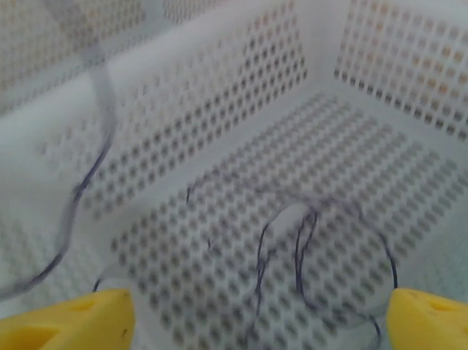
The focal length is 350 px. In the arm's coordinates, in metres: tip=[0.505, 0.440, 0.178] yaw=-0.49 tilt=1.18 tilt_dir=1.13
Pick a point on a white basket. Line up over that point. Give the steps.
White basket: at (378, 94)
Spot straight below the gripper: below the image
Gap right in the image ~ 0.101 m
Gap up in the image ~ 0.241 m
Image right, in the arm's axes = (cos(yaw), sin(yaw)) = (cos(-0.49), sin(-0.49)) = (0.882, -0.471)
Image up, in the arm's axes = (-sin(yaw), cos(yaw)) = (0.471, 0.882)
Move = gap right * image right + gap up * image up = 0.101 * (0.882, -0.471) + 0.241 * (0.471, 0.882) = (0.203, 0.165) m
New position = tip + move = (0.505, 0.440) + (0.203, 0.165) = (0.708, 0.605) m
Distance to move = sqrt(0.203**2 + 0.165**2) = 0.262 m
Lined up before the move (within 0.02 m)? 0.262 >= 0.02, so no
